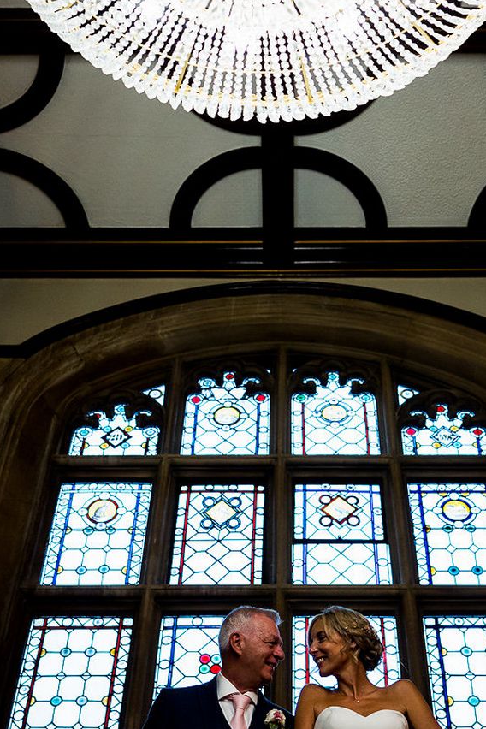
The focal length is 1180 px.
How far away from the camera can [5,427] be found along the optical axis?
259 inches

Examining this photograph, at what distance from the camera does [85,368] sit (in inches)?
281

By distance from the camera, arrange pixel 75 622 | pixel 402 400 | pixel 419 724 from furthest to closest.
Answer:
pixel 402 400, pixel 75 622, pixel 419 724

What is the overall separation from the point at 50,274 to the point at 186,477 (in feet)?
5.74

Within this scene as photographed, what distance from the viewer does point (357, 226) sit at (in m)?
7.53

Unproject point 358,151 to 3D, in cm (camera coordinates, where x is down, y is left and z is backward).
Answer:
(-131, -71, -720)

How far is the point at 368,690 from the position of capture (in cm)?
367

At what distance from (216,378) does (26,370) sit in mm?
1144

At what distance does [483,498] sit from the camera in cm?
654

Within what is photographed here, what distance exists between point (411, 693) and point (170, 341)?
398 centimetres

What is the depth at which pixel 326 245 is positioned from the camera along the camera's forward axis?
7.48m

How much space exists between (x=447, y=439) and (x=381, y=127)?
192cm

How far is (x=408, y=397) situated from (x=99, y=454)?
1.88m

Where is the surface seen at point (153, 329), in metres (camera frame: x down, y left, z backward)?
(-0.21, 0.55, -7.27)

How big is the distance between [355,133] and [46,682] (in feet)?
11.9

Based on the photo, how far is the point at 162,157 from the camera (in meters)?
7.26

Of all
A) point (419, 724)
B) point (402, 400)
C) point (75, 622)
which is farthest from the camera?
point (402, 400)

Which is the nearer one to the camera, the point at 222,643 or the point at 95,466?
the point at 222,643

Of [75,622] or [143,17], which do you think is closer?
[143,17]

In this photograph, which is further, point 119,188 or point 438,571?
point 119,188

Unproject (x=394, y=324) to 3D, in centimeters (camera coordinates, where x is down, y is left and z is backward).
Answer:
(-24, -93, -722)

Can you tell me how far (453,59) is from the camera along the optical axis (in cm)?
678

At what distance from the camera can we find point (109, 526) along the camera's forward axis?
640 cm
